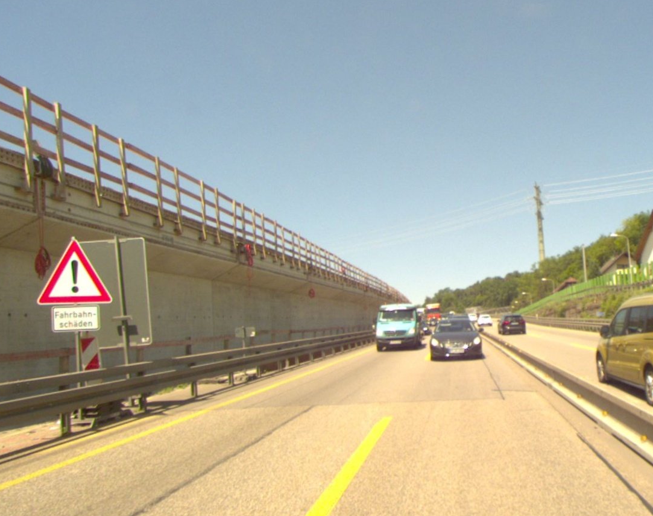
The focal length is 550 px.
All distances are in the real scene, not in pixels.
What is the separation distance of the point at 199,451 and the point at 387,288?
5958 cm

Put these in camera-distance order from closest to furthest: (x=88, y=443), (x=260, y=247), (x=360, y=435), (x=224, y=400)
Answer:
(x=360, y=435), (x=88, y=443), (x=224, y=400), (x=260, y=247)

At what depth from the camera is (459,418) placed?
8.39 meters

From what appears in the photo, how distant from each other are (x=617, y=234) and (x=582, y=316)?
15452 millimetres

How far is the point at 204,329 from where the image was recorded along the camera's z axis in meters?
21.6

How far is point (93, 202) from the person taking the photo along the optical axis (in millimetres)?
14539

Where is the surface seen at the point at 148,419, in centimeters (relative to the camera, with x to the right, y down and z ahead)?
(-308, 298, 1078)

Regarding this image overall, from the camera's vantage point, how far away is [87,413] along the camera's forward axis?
913 centimetres

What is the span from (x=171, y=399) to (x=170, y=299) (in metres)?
6.55

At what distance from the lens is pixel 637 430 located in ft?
16.2

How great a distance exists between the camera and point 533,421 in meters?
7.57

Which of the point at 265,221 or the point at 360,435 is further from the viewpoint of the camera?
the point at 265,221

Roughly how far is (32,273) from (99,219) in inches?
72.5

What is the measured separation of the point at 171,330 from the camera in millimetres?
19431

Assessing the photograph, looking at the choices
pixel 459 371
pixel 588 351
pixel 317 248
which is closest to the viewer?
pixel 459 371

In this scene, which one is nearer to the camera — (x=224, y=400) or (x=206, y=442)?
(x=206, y=442)

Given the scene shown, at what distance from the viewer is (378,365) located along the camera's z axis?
19022mm

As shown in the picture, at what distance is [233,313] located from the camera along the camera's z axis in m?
24.2

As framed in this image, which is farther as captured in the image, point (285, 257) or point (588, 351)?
point (285, 257)

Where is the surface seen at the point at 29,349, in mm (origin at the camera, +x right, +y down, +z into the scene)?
(-6196, 2118, 13708)

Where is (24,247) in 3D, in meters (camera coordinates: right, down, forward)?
(-6.05, -0.09, 13.51)

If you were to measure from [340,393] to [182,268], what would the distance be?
29.5 ft

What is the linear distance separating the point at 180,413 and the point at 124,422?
3.77ft
